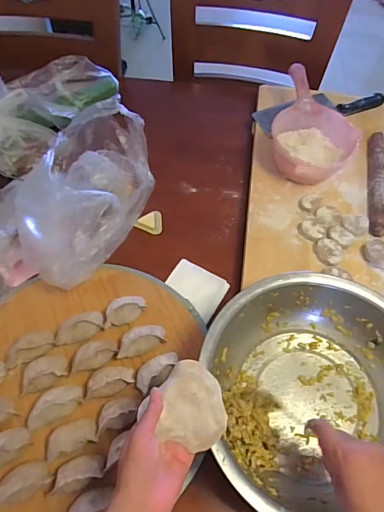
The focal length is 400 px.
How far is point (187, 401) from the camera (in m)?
0.44
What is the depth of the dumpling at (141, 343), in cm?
59.0
